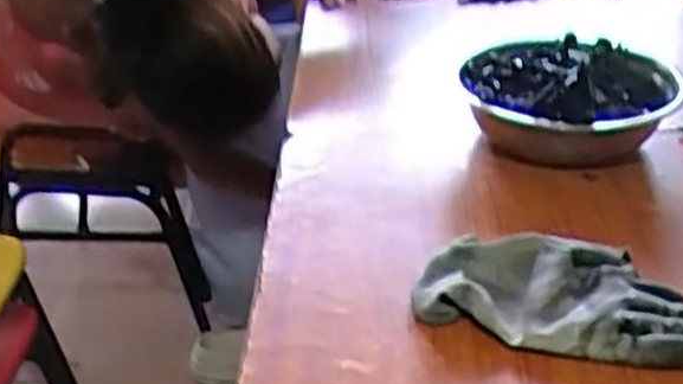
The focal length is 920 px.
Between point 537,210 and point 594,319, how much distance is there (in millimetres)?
183

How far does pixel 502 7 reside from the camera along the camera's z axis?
51.08 inches

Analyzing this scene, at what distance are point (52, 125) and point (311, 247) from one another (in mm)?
832

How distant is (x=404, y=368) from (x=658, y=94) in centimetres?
39.2

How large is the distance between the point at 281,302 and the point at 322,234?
10.2cm

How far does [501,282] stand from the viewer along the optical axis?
24.84 inches

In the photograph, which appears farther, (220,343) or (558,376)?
(220,343)

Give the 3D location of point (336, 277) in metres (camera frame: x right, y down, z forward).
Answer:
(-0.003, 0.061, 0.653)

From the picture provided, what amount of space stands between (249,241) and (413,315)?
87.1 cm

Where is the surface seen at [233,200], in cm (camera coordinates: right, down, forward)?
(-16.0, 1.3, 138.0)

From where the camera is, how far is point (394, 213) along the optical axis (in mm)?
773

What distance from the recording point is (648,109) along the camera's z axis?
79.9 cm

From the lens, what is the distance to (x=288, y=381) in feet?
1.849

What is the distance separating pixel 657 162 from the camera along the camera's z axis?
825 mm

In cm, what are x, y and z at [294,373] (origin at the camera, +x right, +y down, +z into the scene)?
(-2.9, 11.3, 57.1)

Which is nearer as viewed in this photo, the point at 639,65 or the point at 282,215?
the point at 282,215

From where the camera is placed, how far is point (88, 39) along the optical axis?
3.775ft

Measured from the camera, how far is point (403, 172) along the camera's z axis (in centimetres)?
81.7

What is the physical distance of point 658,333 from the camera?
0.573 metres

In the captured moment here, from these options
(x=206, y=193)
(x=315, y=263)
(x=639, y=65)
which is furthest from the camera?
(x=206, y=193)

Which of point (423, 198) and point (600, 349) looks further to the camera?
point (423, 198)

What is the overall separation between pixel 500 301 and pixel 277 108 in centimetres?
62.0

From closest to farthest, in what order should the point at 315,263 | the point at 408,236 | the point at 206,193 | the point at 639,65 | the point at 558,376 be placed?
the point at 558,376
the point at 315,263
the point at 408,236
the point at 639,65
the point at 206,193
